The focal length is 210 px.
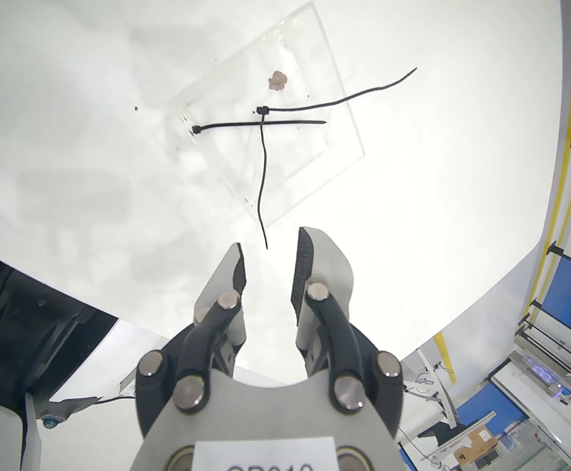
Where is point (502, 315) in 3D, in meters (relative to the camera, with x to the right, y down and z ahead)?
(2.841, 1.051, 2.520)

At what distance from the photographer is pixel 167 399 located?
0.061 meters

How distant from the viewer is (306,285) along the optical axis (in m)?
0.088

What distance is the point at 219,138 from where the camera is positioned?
0.164 m

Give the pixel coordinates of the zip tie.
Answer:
[263,179]

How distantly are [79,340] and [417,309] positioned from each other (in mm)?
732

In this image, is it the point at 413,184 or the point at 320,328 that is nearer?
the point at 320,328

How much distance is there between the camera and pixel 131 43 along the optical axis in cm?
12.4

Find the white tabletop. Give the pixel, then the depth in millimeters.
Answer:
(424, 188), 257 millimeters

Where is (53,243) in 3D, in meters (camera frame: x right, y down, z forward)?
(-0.165, 0.008, 0.155)

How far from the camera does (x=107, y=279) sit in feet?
0.594

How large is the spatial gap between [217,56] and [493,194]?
1.350ft

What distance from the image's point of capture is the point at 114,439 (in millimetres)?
1236

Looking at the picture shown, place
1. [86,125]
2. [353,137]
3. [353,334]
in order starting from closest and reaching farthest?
[353,334] → [86,125] → [353,137]

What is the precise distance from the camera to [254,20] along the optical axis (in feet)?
0.452

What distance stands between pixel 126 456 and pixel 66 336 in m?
1.610

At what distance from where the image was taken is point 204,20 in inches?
5.10

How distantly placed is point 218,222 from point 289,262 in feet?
0.295

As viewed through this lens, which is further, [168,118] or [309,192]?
[309,192]
